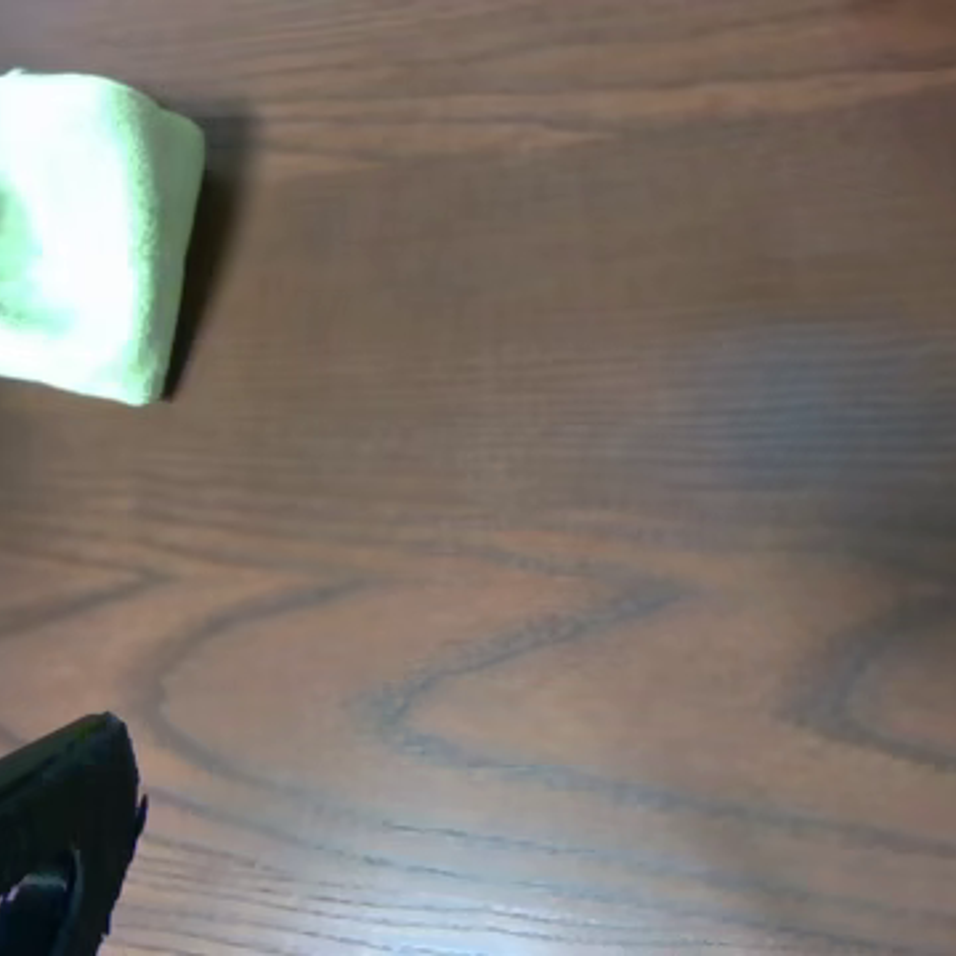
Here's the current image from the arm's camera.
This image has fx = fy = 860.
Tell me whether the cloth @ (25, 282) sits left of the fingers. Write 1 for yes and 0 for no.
1
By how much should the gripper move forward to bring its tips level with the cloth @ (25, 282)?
28.6 centimetres
